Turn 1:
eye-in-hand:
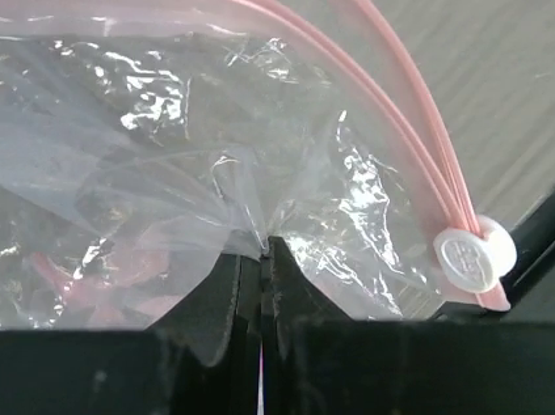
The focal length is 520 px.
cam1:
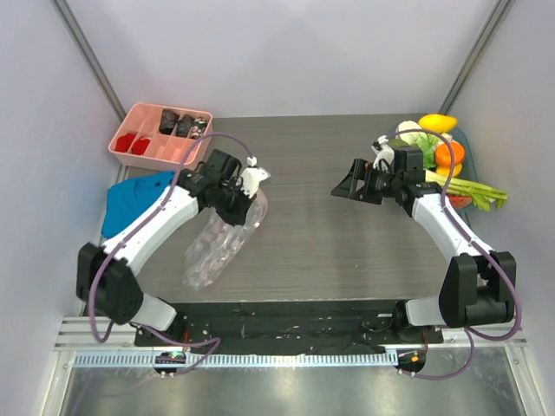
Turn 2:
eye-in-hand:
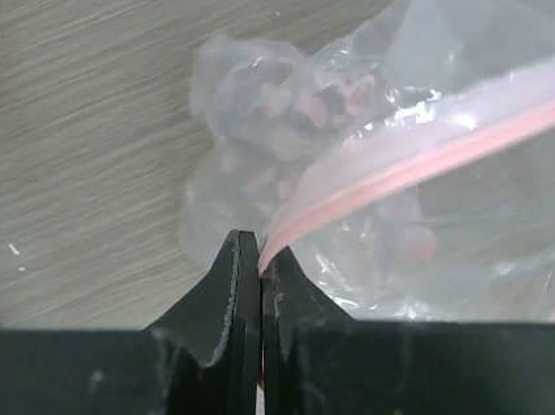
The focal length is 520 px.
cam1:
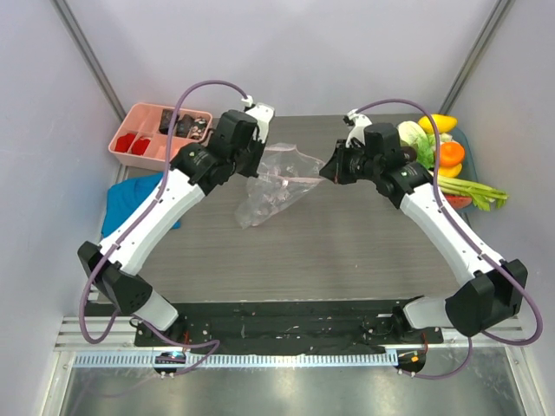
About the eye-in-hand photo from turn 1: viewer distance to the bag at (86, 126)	23.0 cm.
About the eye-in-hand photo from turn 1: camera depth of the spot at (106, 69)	22.9 cm.
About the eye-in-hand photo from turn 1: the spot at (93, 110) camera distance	23.1 cm.
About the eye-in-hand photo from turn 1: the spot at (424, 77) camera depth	27.4 cm.
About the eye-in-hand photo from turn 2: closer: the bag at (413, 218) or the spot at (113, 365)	The spot at (113, 365).
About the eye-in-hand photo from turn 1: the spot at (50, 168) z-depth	23.1 cm.
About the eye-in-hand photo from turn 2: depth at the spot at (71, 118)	42.5 cm.
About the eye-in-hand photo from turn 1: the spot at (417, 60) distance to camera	27.0 cm.
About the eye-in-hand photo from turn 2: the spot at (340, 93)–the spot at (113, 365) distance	39.2 cm.
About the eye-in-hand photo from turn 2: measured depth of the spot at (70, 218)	42.6 cm.
